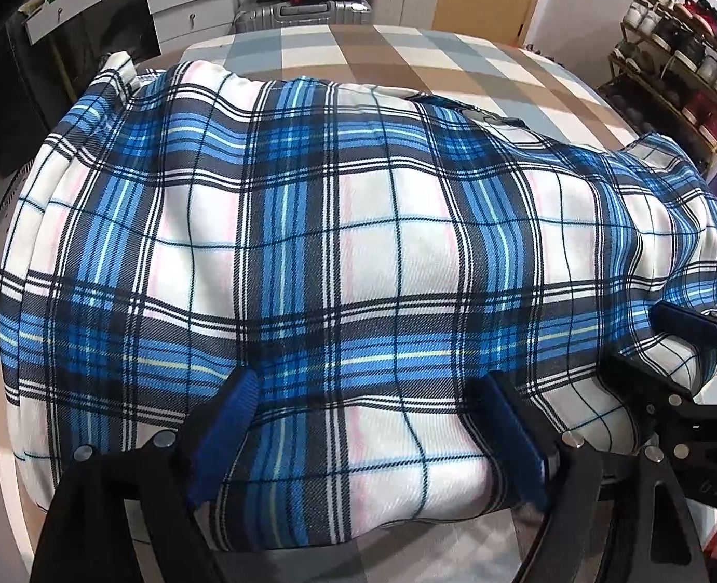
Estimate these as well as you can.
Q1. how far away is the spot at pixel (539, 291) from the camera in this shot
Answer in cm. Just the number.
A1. 11

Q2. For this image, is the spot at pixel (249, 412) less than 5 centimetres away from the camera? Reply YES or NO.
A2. NO.

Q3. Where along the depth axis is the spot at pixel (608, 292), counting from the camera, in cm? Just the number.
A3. 12

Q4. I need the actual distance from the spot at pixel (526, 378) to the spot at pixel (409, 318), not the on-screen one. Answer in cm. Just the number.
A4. 5

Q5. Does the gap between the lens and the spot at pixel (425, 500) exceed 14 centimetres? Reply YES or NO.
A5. NO.

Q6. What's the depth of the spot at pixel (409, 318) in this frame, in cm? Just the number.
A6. 11

